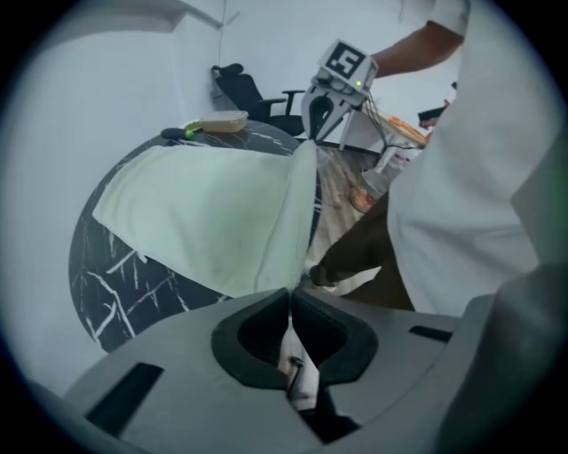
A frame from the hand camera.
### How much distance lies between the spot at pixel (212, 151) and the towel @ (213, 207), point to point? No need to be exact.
They're about 22 centimetres apart.

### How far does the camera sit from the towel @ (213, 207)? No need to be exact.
Roughly 22 centimetres.

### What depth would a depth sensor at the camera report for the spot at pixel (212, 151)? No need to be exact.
Maybe 32 centimetres.

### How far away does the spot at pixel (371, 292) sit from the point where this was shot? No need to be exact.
Its depth is about 22 centimetres.

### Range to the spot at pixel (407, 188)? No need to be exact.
Depth: 17 centimetres.

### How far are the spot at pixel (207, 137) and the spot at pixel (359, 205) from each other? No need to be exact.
That's roughly 128 centimetres.

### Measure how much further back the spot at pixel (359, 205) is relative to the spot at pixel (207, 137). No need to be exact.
Roughly 83 centimetres.

